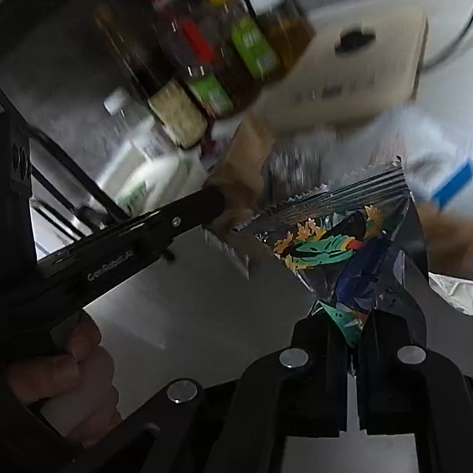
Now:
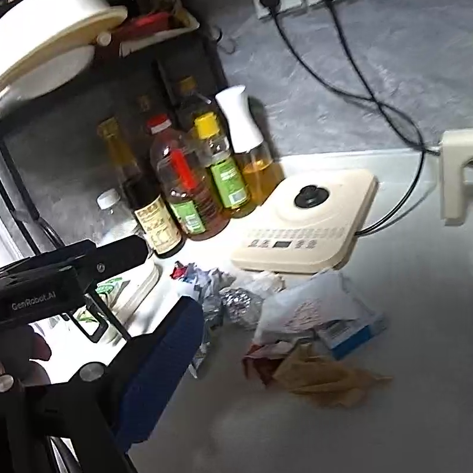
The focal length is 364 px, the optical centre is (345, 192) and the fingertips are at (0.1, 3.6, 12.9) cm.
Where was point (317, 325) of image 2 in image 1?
[404, 167]
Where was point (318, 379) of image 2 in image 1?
[427, 240]
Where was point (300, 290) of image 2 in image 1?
[369, 133]
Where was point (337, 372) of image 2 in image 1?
[448, 229]
